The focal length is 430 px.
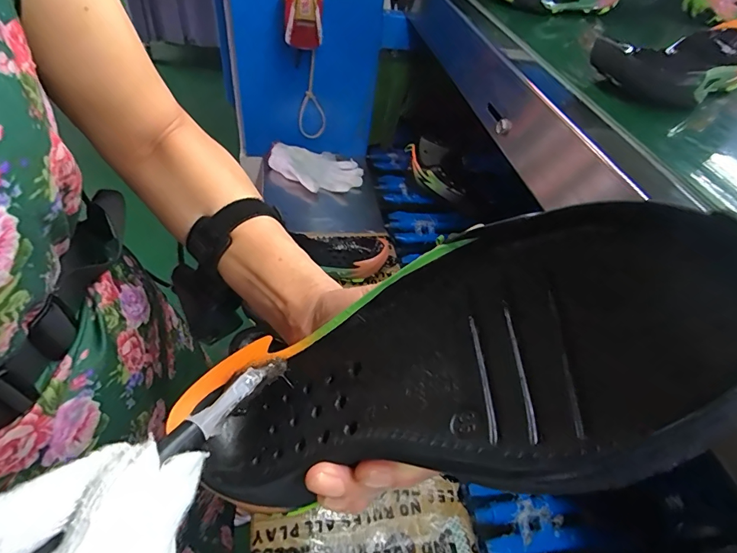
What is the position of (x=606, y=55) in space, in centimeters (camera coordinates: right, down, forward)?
(22.9, -21.1, 40.5)

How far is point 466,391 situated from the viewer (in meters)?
0.164

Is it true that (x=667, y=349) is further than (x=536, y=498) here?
No

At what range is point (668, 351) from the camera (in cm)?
11.3

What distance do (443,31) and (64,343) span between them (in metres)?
0.618

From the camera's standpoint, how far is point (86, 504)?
0.492ft

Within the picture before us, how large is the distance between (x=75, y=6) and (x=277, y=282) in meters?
0.183

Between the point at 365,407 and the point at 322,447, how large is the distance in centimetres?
2.9

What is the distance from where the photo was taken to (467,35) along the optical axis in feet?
1.798

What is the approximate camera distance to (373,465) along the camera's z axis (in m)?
0.168

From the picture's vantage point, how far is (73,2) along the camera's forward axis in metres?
0.228

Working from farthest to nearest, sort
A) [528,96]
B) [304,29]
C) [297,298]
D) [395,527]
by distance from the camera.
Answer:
[304,29], [395,527], [528,96], [297,298]

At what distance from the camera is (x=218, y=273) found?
1.015ft

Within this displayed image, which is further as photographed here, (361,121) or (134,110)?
(361,121)

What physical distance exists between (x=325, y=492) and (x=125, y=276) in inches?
10.94

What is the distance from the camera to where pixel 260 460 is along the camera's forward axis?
222 millimetres

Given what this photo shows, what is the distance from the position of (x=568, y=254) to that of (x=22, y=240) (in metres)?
0.228

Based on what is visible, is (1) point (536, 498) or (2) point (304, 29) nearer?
(1) point (536, 498)

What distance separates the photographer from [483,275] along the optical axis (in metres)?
0.177

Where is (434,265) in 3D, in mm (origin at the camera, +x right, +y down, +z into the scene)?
(30, -5, 189)

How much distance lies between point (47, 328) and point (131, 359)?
0.260 ft

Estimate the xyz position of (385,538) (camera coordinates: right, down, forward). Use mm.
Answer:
(19, 285, 463)

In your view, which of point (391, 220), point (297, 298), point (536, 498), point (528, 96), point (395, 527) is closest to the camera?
point (297, 298)
